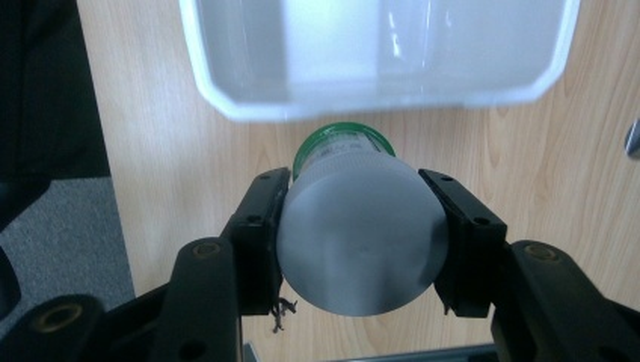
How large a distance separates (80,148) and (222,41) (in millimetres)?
174

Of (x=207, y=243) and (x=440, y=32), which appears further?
(x=440, y=32)

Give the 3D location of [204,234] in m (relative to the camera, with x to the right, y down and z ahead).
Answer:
(-0.105, 0.049, 0.300)

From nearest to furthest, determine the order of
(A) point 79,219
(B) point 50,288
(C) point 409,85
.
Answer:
(C) point 409,85 → (A) point 79,219 → (B) point 50,288

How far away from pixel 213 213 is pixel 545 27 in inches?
13.21

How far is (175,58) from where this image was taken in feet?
0.822

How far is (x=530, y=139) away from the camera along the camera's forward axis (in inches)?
12.51

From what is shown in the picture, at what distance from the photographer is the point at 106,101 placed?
0.829 feet

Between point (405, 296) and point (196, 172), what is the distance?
0.785 ft

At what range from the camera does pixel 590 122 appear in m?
0.322

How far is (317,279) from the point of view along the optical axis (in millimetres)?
80

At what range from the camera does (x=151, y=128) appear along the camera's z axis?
0.866 feet

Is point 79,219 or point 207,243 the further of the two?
point 79,219

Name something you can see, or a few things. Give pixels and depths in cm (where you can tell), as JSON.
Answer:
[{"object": "pale jar", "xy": [355, 242], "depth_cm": 7.7}, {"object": "green cap", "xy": [344, 127]}, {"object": "bin", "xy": [249, 113], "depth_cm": 27.1}]

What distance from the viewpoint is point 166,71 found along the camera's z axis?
0.252m

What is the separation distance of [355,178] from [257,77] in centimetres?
21.4

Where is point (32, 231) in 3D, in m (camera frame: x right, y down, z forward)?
(-0.773, 0.137, 0.878)

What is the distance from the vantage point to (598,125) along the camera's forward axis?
324 millimetres
